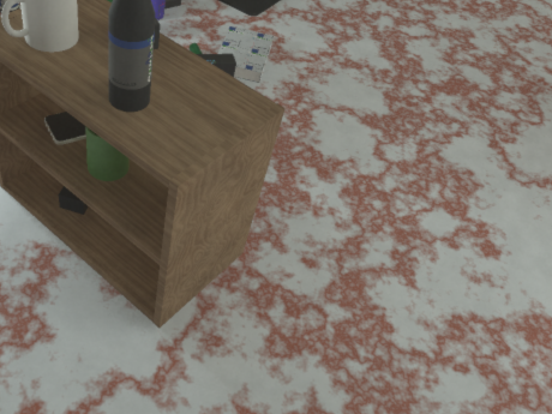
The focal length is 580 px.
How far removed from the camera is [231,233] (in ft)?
3.294

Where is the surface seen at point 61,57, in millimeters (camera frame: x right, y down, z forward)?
(-328, -231, 846)

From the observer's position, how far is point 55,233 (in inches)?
41.52

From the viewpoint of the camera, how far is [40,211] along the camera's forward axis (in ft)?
3.515

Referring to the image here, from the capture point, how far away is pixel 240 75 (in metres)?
1.506

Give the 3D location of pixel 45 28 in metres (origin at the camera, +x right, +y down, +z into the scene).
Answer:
(-0.344, -0.268, 0.817)

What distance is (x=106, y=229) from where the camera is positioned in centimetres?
107.9

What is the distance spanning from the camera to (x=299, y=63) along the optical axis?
161.0cm

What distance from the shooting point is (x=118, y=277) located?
1.016 m

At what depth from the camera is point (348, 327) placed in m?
1.079

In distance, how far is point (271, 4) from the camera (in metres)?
1.776

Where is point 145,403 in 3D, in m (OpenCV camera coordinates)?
(-0.206, 0.313, 0.895)
